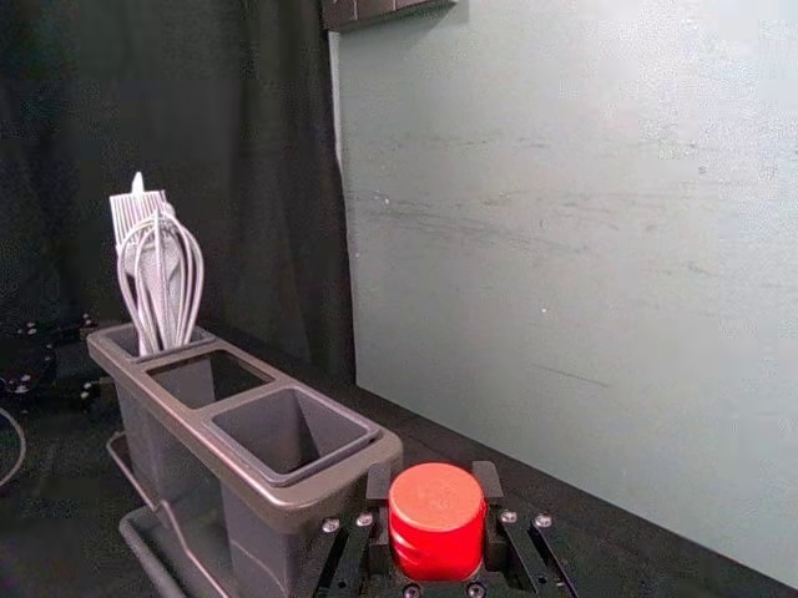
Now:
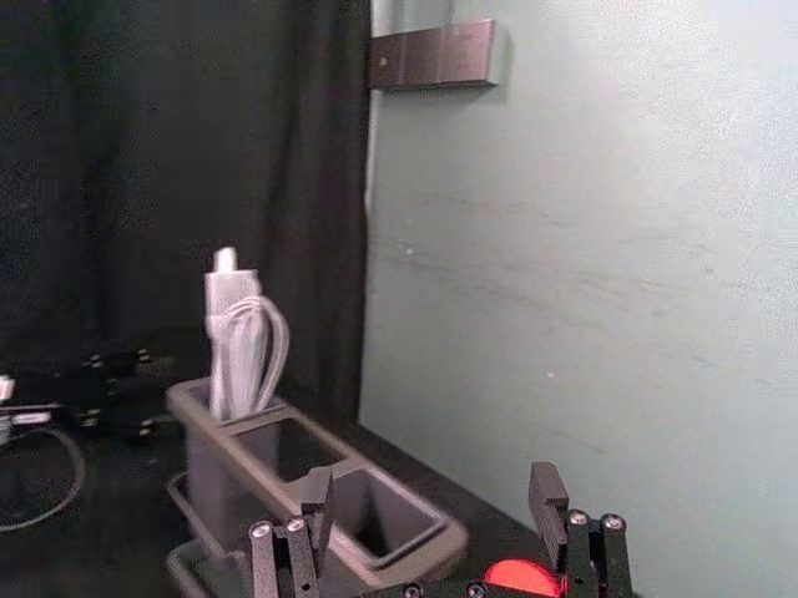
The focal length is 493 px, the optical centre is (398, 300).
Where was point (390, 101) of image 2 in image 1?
[349, 41]
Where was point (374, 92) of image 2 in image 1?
[331, 34]
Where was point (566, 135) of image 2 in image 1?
[535, 45]
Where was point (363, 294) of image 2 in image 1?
[345, 253]
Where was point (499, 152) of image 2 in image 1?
[467, 77]
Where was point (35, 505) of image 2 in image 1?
out of view
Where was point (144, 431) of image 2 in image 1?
[84, 394]
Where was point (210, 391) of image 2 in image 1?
[137, 337]
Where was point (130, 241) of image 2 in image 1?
[88, 216]
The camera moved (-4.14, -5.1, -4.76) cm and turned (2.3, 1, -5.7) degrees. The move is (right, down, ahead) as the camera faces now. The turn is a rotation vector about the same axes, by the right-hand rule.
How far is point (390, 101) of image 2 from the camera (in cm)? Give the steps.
Same point in image 1: (349, 41)
Lens distortion: small
Corrected for the turn = (349, 41) rotated by (-2.3, -1, 5.7) degrees = (366, 61)
Shift in y = 61 - 101 = -40 px
Pixels from centre = 61 - 300 = -239 px
Depth = (focal length * move down - pixels from centre * move ahead) / shift = (493 * (-5.1) - (-239) * (-4.76)) / (-40) = (-2514.3 - 1137.64) / (-40) = -3651.94 / (-40) = 91.3 cm
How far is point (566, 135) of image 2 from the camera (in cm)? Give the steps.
Same point in image 1: (535, 45)
Lens distortion: small
Corrected for the turn = (535, 45) rotated by (-2.3, -1, 5.7) degrees = (546, 85)
Shift in y = 85 - 135 = -50 px
Pixels from centre = 85 - 300 = -215 px
Depth = (focal length * move down - pixels from centre * move ahead) / shift = (493 * (-5.1) - (-215) * (-4.76)) / (-50) = (-2514.3 - 1023.4) / (-50) = -3537.7 / (-50) = 70.8 cm
